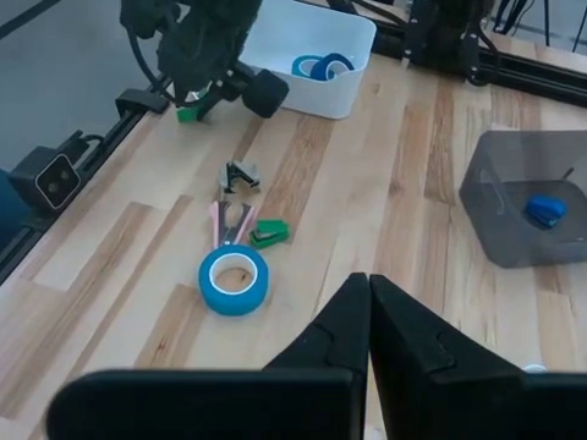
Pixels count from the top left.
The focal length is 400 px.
**Next, the distance between point <446, 31> and point <253, 271>.
A: 0.874 m
B: 0.487 m**
B

**Can you estimate how far point <415, 302> is from point <509, 125>?
A: 0.326 m
B: 0.101 m
C: 0.587 m
D: 0.181 m**
C

**What's the range from the camera to point <1, 20>?
A: 2.274 m
B: 4.147 m**
A

**Report the depth value at point <253, 271>.
A: 0.242 m
B: 0.156 m
C: 0.374 m**
C

**Judging from the image, how far is point <1, 20> from point <217, 143>?
A: 1.613 m
B: 3.859 m
C: 2.495 m
D: 1.043 m**
C

**Out of point <230, 97> and point <415, 302>, which is closer in?
A: point <230, 97>
B: point <415, 302>**
B

